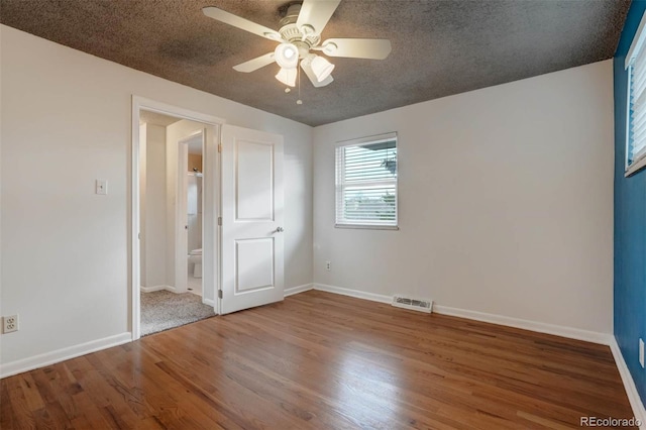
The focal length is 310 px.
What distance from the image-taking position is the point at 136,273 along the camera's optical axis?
2803mm

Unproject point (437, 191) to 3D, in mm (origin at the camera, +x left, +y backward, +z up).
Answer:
(-1289, -3537, 267)

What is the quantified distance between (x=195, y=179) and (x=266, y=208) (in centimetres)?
342

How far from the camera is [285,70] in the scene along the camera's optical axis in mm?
2070

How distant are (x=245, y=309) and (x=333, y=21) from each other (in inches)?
118

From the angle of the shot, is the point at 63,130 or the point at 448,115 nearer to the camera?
the point at 63,130

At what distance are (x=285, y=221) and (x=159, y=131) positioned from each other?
7.58 ft

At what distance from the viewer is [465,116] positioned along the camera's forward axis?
3.34m

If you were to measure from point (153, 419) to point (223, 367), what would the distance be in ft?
1.98

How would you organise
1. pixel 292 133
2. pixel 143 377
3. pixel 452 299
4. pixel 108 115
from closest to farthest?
pixel 143 377 → pixel 108 115 → pixel 452 299 → pixel 292 133

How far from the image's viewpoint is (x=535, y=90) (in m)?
2.94

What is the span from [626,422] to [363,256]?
2.76 meters

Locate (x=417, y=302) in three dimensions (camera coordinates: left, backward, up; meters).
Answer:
(-1.09, -3.64, -1.01)

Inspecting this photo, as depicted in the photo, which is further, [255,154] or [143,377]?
[255,154]

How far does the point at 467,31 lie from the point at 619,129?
140 centimetres

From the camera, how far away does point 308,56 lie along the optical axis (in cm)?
207

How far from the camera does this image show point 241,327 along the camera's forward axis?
10.1ft

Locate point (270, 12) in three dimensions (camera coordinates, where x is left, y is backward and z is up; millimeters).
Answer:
(339, -2012, 1295)

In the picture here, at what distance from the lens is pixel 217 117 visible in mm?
3455

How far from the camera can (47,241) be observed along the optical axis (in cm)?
233

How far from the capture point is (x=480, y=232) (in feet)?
10.7

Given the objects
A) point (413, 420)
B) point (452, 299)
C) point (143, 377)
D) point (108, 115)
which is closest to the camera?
point (413, 420)
